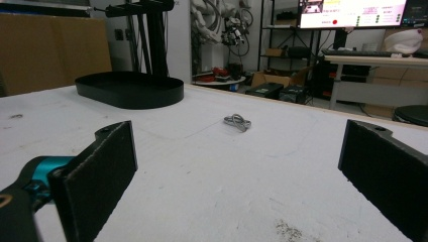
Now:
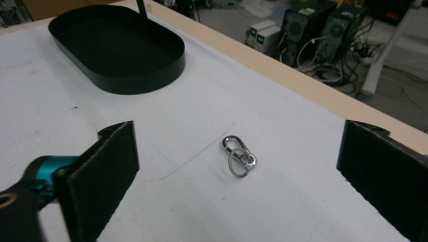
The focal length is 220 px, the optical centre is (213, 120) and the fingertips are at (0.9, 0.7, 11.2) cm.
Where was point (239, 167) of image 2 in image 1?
[239, 129]
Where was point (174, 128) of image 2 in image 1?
[186, 119]
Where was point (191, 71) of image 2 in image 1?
[189, 98]
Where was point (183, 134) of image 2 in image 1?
[194, 120]
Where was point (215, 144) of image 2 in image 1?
[219, 122]
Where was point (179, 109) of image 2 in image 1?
[186, 112]
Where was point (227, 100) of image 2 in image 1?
[221, 106]
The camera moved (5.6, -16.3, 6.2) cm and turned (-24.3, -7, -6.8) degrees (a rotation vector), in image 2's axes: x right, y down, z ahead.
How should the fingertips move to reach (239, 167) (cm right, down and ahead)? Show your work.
In image 1: (239, 129)
Lens distortion: small
Corrected for the turn = (239, 129) rotated by (24.3, 7, 6.8) degrees = (275, 36)
Parallax in y = 36 − 167 = -131 px
Pixels from centre = 36 − 120 = -84 px
Depth = (focal length × move down − pixels from centre × move ahead) / parallax = (220 × (-16.3) − (-84) × 6.2) / (-131) = (-3586 − (-520.8)) / (-131) = -3065.2 / (-131) = 23.4 cm
Right of the camera = (x − centre x) × depth / focal length = (239 − 213) × 23.4 / 220 = 2.8 cm
Down from the camera = (y − centre y) × depth / focal length = (167 − 120) × 23.4 / 220 = 5.0 cm
Offset = (right, down, depth) − fingertips = (2.8, 5.0, 23.4) − (0.9, 0.7, 11.2) = (1.9, 4.3, 12.2) cm
Between the fingers? no
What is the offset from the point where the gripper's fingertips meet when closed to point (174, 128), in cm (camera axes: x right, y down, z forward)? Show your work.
In image 1: (186, 119)
Lens distortion: small
Corrected for the turn = (186, 119) rotated by (24.3, 7, 6.8) degrees = (218, 18)
Parallax in y = 18 − 128 = -110 px
Pixels from centre = 18 − 120 = -102 px
Depth = (focal length × move down − pixels from centre × move ahead) / parallax = (220 × (-16.3) − (-102) × 6.2) / (-110) = (-3586 − (-632.4)) / (-110) = -2953.6 / (-110) = 26.9 cm
Right of the camera = (x − centre x) × depth / focal length = (174 − 213) × 26.9 / 220 = -4.8 cm
Down from the camera = (y − centre y) × depth / focal length = (128 − 120) × 26.9 / 220 = 1.0 cm
Offset = (right, down, depth) − fingertips = (-4.8, 1.0, 26.9) − (0.9, 0.7, 11.2) = (-5.7, 0.3, 15.7) cm
Between the fingers? no
